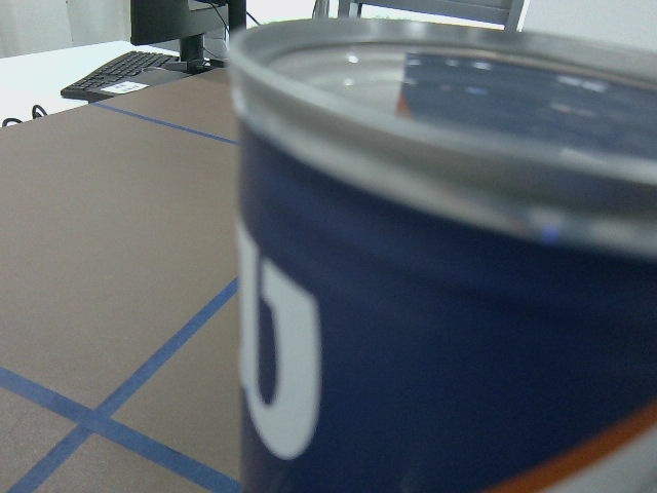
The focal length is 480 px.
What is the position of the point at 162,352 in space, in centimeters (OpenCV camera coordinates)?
(-10.3, 6.5, 29.6)

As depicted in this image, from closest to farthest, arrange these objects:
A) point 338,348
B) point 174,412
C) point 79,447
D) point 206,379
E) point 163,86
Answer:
point 338,348 → point 79,447 → point 174,412 → point 206,379 → point 163,86

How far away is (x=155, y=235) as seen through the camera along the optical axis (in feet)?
1.33

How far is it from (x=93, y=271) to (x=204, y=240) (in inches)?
3.54

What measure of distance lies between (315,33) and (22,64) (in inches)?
48.20

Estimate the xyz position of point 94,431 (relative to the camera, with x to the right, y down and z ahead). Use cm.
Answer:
(-12.0, 9.4, 24.5)

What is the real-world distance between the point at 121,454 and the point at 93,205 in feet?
0.89

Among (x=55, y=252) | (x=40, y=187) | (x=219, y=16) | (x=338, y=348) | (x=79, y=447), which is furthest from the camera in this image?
(x=219, y=16)

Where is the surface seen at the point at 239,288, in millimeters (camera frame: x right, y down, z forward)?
(-67, 30, 358)

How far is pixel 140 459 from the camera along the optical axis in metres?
0.23

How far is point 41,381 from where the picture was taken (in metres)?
0.27

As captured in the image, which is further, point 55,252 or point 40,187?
point 40,187

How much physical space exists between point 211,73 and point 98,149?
0.40 meters

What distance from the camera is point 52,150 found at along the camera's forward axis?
530 mm

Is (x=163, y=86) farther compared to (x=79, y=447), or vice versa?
(x=163, y=86)

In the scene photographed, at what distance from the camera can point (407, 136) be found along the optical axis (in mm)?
179

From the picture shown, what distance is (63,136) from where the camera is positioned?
0.57m

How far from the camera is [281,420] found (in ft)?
0.53

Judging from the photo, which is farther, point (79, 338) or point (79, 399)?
point (79, 338)

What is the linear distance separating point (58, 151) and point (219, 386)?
15.48 inches

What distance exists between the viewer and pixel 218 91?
2.606 feet

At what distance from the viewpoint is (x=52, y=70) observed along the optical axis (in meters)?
1.17

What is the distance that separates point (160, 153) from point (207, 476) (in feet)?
1.36
